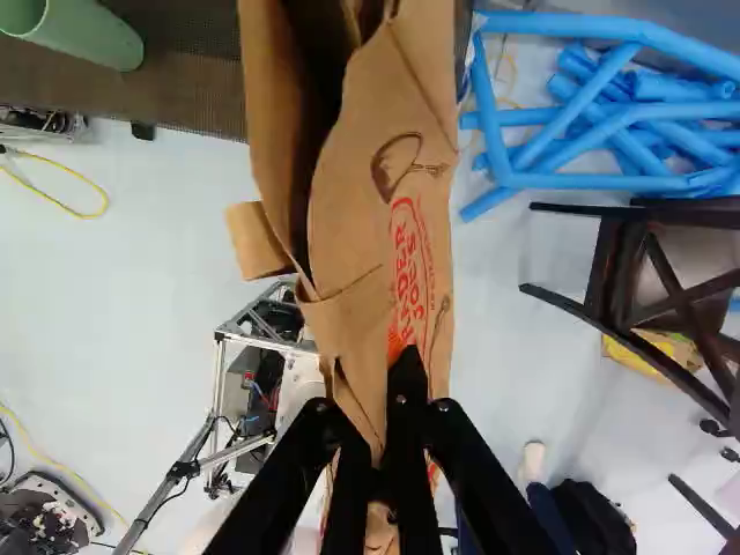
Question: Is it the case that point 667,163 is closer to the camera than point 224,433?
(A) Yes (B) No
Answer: (B) No

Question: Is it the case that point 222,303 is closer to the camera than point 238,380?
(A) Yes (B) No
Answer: (B) No

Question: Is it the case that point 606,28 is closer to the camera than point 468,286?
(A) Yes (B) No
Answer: (A) Yes

